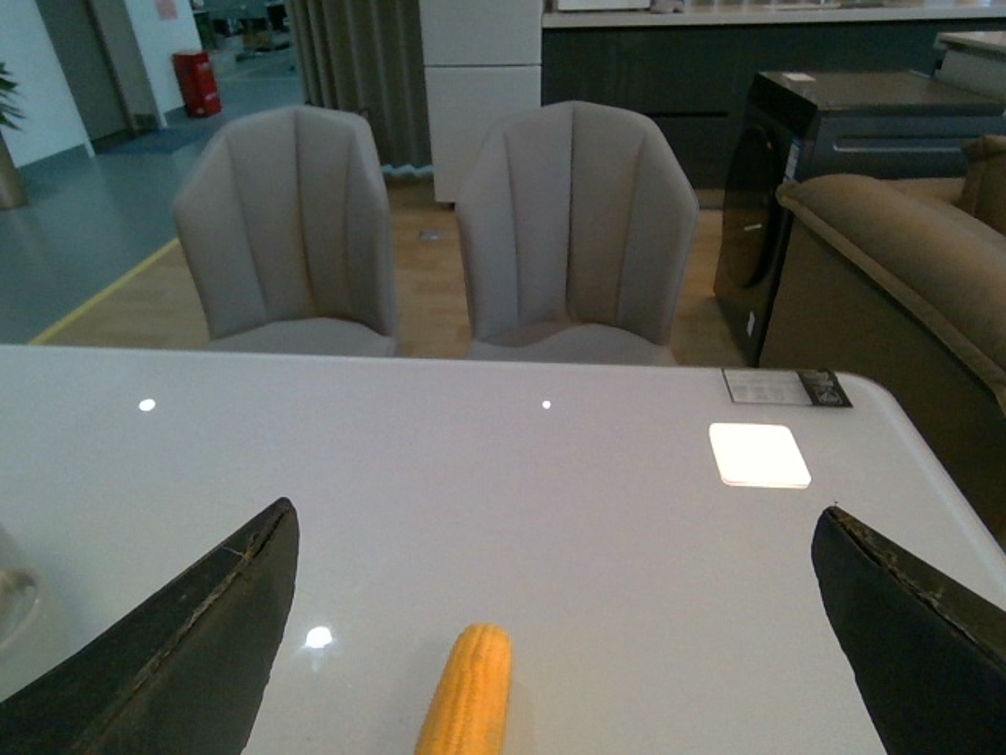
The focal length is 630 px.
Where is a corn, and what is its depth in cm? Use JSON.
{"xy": [466, 716], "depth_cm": 35.8}
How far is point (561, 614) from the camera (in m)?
0.485
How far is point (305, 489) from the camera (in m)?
0.615
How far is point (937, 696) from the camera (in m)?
0.075
